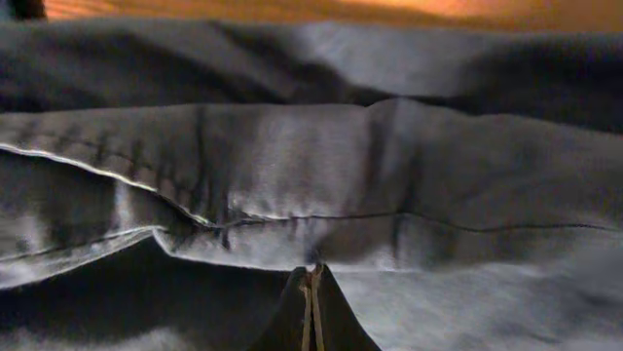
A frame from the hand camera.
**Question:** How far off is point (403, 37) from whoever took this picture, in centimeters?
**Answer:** Roughly 10.9 cm.

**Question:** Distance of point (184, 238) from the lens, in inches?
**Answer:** Roughly 4.2 in.

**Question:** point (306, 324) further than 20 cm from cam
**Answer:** No.

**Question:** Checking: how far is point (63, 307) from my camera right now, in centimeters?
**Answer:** Close to 12.6 cm.

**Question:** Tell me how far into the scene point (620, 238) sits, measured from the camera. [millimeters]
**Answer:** 90 mm or so.

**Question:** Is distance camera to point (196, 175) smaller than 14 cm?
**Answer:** Yes.

